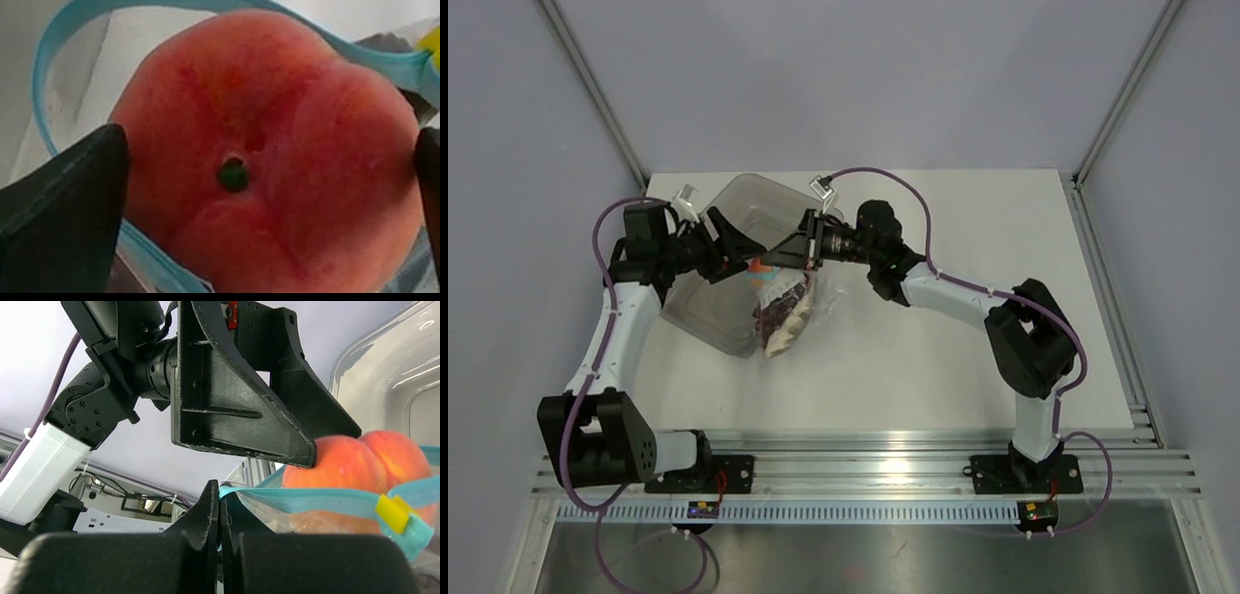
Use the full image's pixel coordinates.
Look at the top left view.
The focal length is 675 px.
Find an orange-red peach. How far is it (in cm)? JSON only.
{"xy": [273, 159], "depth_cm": 14.0}
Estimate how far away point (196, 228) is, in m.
0.14
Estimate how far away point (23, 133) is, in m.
0.34
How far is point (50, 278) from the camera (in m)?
0.10
